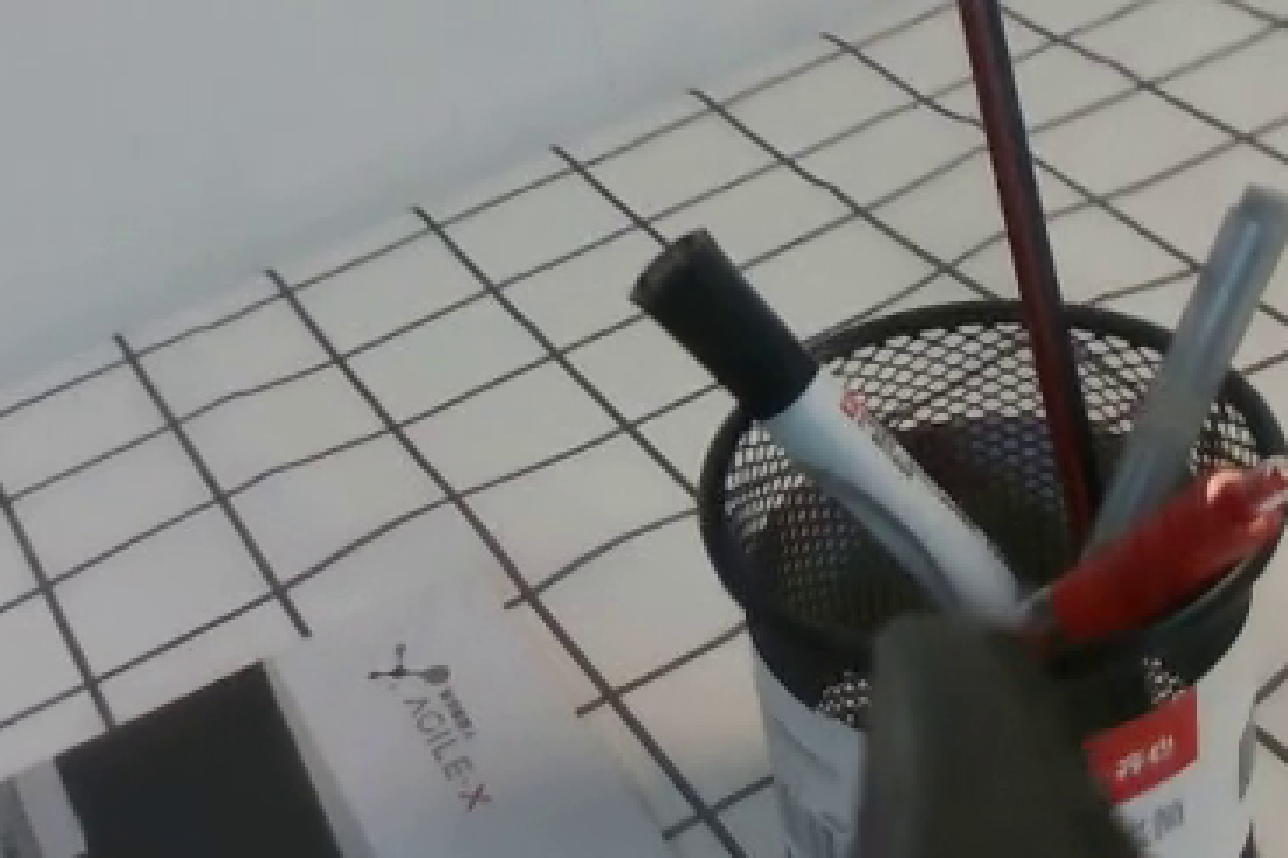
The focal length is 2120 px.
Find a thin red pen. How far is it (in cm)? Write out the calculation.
Position in the image: (1230, 513)
Endpoints: (1142, 525), (1192, 597)
Span in the image = √((1192 − 1142)² + (597 − 525)²) = 88 px
True span ≈ 1.3 cm
Depth = focal length × true span ÷ span in the image = 2120 × 1.3 ÷ 88 = 31.3 cm
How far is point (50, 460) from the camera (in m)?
0.61
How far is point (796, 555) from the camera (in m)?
0.37
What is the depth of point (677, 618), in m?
0.49
